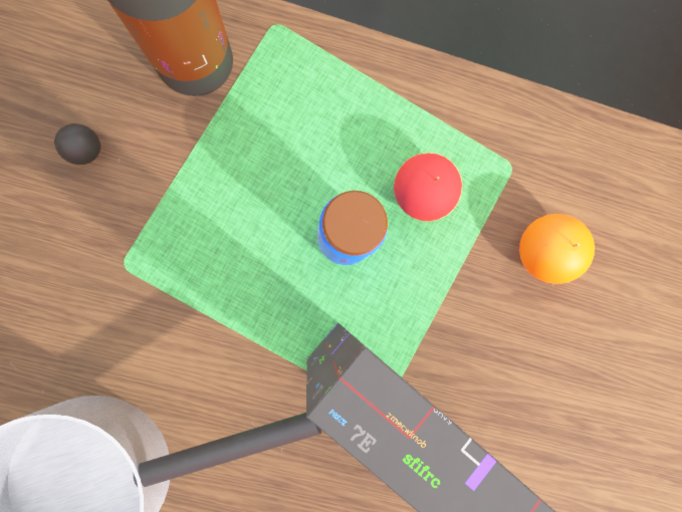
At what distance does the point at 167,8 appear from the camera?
1.321ft

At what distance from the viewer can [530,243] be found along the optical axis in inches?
20.83

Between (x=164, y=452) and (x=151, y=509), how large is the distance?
0.212ft

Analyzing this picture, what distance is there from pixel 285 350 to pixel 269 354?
0.018 meters

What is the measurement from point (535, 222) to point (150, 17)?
0.427 metres

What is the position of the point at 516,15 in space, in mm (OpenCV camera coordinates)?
(575, -784, 1579)

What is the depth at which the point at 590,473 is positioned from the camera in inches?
22.22

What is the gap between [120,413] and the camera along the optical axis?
0.499 m

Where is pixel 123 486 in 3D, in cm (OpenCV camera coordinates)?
(-23.0, 24.5, 52.7)

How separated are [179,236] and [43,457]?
0.269m

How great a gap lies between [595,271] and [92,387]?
59.1 cm

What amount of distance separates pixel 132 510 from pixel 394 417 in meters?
0.386

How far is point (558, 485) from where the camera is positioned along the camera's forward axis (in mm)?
561

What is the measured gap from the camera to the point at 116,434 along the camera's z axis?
0.453 meters

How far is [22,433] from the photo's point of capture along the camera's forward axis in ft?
1.700

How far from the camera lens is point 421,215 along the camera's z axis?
526 millimetres

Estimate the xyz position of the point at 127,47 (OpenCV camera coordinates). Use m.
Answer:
(-0.241, -0.236, 0.568)

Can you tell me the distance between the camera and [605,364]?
1.889ft
